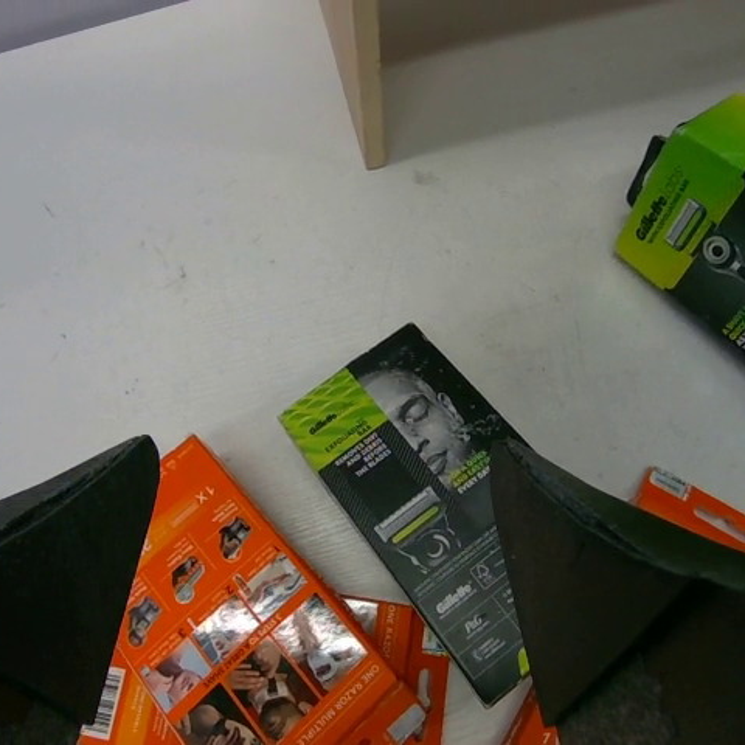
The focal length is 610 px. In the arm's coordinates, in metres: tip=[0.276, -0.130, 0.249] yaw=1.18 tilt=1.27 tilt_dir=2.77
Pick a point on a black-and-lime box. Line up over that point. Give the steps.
Black-and-lime box: pixel (738, 221)
Going straight down, the gripper lands at: (367, 541)
Gap right in the image ≈ 0.208 m
Gap up in the image ≈ 0.171 m
Image right, in the arm's axes = (cos(yaw), sin(yaw)) = (cos(1.18), sin(1.18)) = (0.381, 0.925)
Image up, in the arm's axes = (-sin(yaw), cos(yaw)) = (-0.925, 0.381)
Move = gap right * image right + gap up * image up = 0.208 * (0.381, 0.925) + 0.171 * (-0.925, 0.381) = (-0.079, 0.258) m
Goal = tip + move = (0.276, -0.130) + (-0.079, 0.258) = (0.197, 0.128) m
Length of the move = sqrt((-0.079)^2 + 0.258^2) = 0.270 m
Already lined up (within 0.02 m)? 0.270 >= 0.02, so no
